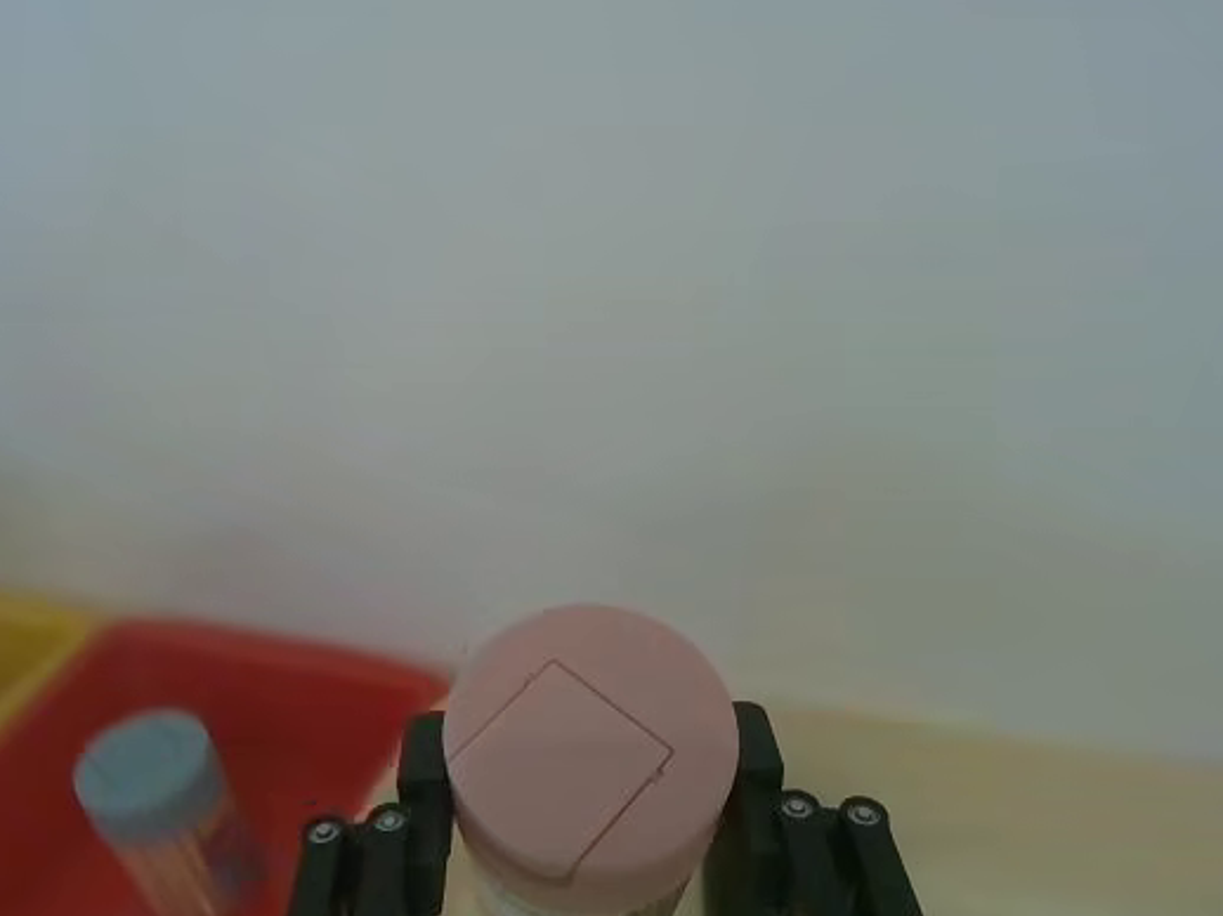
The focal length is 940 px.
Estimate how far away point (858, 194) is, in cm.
25.7
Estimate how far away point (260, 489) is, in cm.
38.7
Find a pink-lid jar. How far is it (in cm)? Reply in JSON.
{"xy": [586, 723], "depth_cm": 15.4}
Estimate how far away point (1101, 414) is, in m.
0.270
